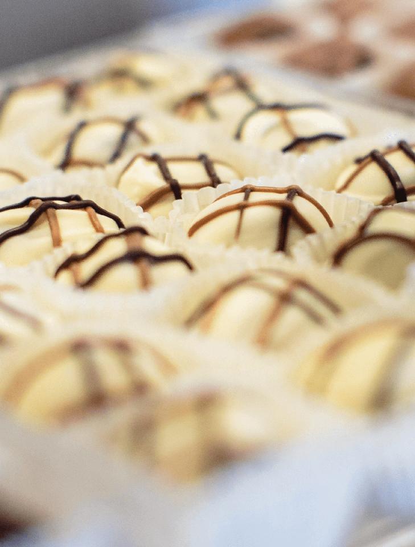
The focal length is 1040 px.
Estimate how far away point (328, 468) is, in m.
0.154
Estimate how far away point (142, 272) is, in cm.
20.7
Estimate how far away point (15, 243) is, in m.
0.229
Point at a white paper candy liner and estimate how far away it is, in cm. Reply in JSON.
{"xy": [210, 194], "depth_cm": 25.2}
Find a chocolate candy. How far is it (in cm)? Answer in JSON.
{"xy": [195, 431], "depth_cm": 16.5}
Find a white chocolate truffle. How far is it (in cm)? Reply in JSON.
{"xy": [271, 307], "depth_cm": 19.4}
